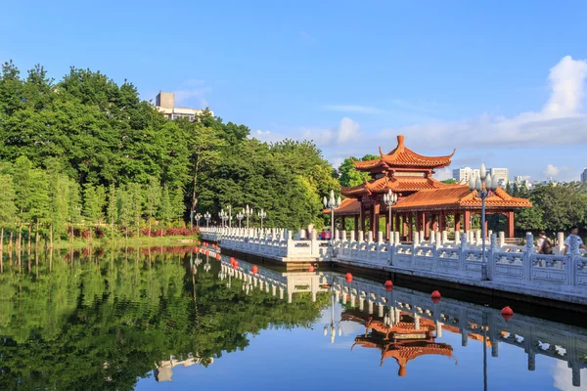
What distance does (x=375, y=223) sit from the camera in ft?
120

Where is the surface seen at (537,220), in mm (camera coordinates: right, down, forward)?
(24672, 2522, 62375)

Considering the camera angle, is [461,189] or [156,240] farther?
[156,240]

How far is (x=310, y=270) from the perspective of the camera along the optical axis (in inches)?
1148

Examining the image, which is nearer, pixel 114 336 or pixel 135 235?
pixel 114 336

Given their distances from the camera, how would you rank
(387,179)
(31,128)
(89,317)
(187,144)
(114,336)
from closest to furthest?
(114,336) < (89,317) < (387,179) < (31,128) < (187,144)

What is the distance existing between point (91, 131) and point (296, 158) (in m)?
25.4

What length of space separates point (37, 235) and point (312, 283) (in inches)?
1126

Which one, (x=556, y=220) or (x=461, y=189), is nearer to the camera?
(x=461, y=189)

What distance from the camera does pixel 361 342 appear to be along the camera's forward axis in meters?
12.5

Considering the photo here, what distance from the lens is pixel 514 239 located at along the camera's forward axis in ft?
91.4

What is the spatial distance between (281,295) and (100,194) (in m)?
40.9

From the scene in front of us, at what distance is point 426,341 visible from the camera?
1230 cm

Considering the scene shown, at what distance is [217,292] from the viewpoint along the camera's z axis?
20844 millimetres

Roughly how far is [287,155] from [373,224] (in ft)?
129

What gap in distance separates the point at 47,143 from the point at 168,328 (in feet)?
154

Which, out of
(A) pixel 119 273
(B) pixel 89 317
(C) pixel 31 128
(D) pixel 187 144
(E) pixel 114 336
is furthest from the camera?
(D) pixel 187 144

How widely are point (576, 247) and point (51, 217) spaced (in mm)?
38890

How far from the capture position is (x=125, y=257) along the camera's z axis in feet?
126

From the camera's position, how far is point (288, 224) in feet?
198

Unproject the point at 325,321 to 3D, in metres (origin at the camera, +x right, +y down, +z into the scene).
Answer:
(0.79, 3.12, 15.33)

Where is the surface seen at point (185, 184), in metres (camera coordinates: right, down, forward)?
(-12.60, -1.31, 71.94)

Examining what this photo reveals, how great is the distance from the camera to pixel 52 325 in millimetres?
14180
